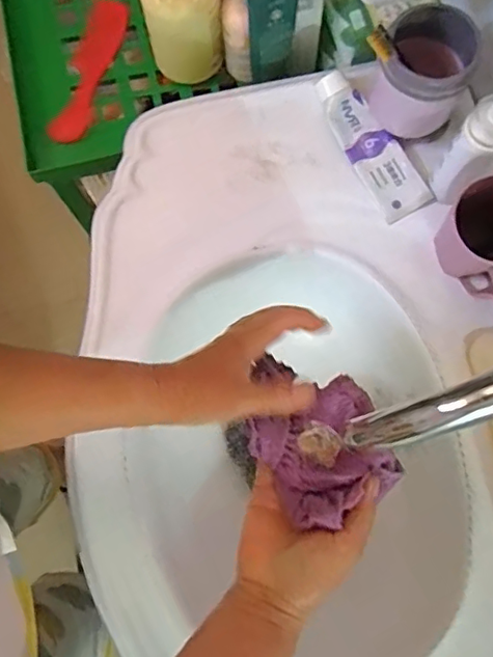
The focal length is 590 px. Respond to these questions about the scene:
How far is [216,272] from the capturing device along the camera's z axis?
606 mm

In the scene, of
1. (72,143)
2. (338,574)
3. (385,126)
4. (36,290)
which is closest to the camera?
(338,574)

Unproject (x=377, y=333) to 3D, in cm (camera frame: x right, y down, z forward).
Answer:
(13.9, 0.4, 62.6)

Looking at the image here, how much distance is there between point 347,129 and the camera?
604 mm

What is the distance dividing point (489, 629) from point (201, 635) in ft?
0.94

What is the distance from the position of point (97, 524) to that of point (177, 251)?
0.28 meters

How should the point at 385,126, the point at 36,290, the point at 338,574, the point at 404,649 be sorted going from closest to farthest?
the point at 338,574 → the point at 404,649 → the point at 385,126 → the point at 36,290

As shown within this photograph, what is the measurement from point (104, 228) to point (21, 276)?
98.3 cm

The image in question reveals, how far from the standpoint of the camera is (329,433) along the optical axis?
434mm

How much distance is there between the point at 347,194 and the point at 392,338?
16.0 cm

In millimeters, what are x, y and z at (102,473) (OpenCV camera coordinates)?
(-141, 141, 584)

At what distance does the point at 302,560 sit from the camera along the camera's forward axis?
0.41 meters

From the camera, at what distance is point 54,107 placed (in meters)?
0.73

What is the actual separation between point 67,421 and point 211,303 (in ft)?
0.85

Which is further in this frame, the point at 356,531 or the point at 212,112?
the point at 212,112

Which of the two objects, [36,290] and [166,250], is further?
[36,290]

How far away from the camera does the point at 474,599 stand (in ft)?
1.78

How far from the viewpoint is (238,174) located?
2.004ft

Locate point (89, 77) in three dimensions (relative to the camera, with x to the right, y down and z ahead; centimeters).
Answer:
(-20.6, -33.1, 74.7)

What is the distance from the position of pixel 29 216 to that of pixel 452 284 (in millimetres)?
1197

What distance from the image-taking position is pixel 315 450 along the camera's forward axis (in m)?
0.43

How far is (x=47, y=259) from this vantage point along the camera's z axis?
1.48 m

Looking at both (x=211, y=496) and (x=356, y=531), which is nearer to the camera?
(x=356, y=531)
